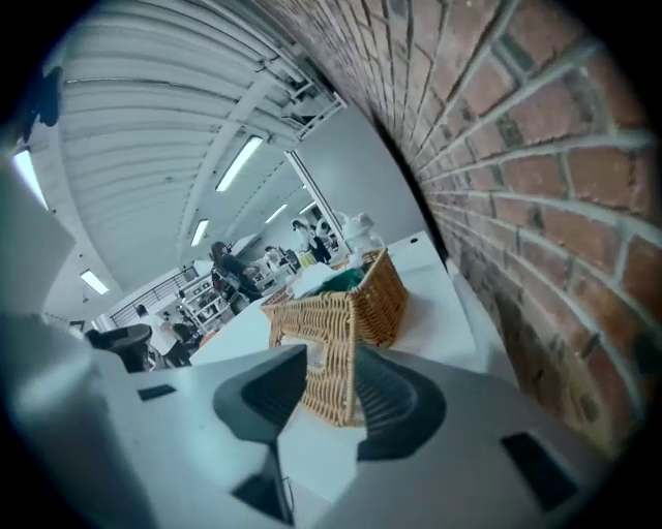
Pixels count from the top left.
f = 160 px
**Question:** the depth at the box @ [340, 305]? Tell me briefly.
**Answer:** Looks like 153 mm.

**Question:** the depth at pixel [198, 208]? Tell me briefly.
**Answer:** Looks like 2727 mm.

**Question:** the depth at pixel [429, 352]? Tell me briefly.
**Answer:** Looks like 136 mm.

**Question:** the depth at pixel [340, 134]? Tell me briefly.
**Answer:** Looks like 763 mm.

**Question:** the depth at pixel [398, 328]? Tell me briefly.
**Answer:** Looks like 194 mm.

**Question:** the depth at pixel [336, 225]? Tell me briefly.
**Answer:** Looks like 1016 mm.

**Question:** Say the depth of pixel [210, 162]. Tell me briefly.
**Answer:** That's 1755 mm.

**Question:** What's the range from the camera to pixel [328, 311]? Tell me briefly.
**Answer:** Pixel [328, 311] sits about 162 mm away.

